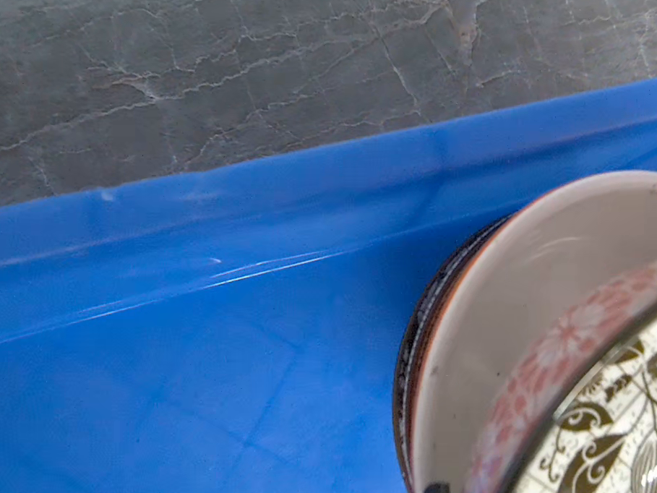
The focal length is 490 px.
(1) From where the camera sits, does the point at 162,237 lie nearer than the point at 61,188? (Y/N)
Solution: Y.
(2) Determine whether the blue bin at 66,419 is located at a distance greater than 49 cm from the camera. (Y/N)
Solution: N.
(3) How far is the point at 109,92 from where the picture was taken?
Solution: 21.9 cm.
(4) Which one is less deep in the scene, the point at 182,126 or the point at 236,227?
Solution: The point at 236,227.
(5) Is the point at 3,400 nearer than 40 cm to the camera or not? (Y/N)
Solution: Y.
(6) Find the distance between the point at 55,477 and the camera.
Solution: 19.9 cm.
